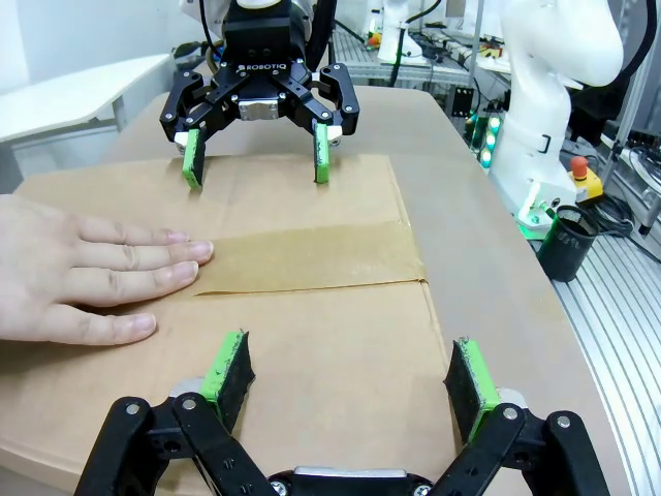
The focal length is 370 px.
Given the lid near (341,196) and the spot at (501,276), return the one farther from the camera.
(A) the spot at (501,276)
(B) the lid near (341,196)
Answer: A
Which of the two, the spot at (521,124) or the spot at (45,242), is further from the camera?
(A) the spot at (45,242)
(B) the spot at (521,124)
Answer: B
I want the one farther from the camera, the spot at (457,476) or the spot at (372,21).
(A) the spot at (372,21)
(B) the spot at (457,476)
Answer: A
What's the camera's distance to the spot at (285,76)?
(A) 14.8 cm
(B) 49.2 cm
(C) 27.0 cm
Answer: C
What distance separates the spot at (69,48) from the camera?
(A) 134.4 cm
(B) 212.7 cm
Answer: A
